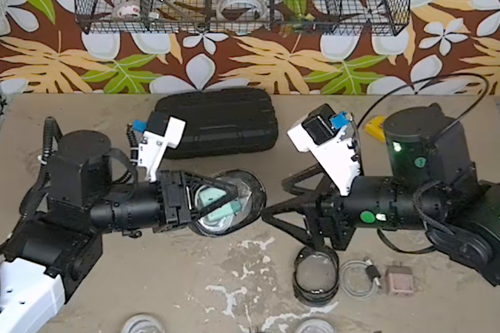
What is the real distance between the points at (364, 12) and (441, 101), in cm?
29.4
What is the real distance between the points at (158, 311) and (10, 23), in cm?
65.8
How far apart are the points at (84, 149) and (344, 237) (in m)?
0.294
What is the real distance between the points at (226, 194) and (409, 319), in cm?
45.5
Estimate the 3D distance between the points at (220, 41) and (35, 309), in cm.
77.3
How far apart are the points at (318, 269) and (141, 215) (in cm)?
43.8
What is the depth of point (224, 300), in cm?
93.6
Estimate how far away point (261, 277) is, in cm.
96.1
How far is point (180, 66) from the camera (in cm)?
121.0
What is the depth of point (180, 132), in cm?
68.6
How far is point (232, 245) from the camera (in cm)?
100.1
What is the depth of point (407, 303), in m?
0.936
